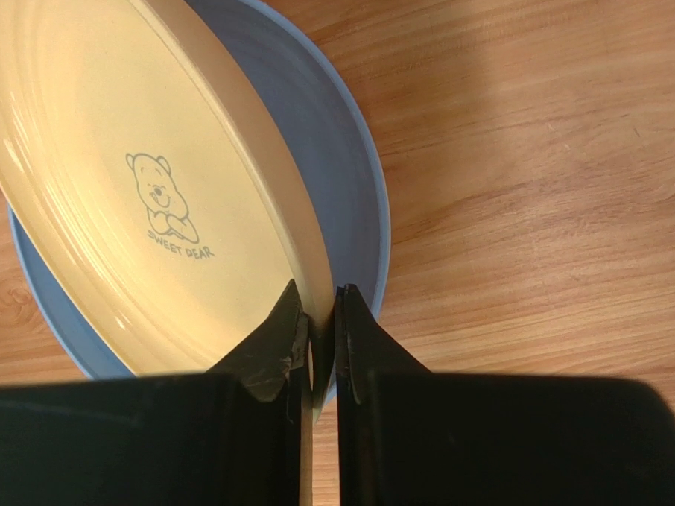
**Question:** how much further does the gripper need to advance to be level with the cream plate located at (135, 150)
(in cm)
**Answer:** Still 5.4 centimeters.

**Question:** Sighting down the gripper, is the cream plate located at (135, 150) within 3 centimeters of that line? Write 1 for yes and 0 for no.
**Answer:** 0

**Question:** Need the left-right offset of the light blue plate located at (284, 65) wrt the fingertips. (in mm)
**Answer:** Just about 17 millimeters left.

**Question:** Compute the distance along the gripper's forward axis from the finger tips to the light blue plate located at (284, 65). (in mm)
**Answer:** Still 101 millimeters.

